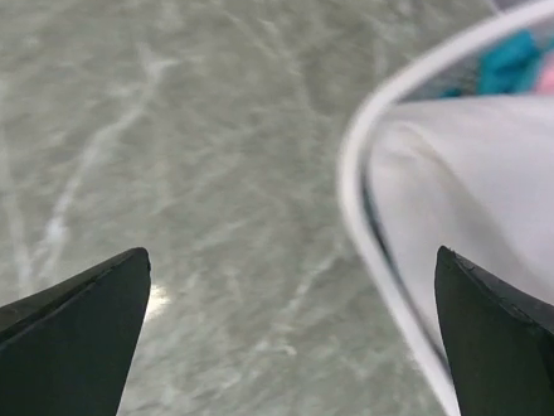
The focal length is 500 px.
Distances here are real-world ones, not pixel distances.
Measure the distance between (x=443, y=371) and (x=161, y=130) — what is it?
0.249m

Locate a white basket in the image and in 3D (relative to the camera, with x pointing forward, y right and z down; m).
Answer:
(363, 159), at (0.276, 0.049, -0.027)

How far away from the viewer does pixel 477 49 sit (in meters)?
0.277

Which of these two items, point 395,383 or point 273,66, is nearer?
point 395,383

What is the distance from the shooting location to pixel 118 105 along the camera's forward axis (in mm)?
369

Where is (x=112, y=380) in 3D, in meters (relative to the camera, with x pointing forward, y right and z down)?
(0.125, -0.040, 0.042)

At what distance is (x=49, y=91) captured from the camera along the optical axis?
372mm

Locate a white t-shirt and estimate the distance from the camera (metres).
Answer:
(524, 204), 0.227 metres

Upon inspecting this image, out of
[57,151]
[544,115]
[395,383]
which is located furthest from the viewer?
[57,151]

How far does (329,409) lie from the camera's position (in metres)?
0.340

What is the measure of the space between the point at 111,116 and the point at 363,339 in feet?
0.794

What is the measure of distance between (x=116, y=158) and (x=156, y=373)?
15.4cm

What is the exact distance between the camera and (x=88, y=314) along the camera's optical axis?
0.113 meters

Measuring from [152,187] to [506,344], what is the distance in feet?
0.993

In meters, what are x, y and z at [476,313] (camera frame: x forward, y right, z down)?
(0.110, 0.045, 0.024)

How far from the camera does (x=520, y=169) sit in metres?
0.229

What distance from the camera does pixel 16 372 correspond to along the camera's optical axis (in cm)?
8.6

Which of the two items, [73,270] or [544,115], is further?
[73,270]

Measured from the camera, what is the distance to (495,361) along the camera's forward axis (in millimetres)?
98
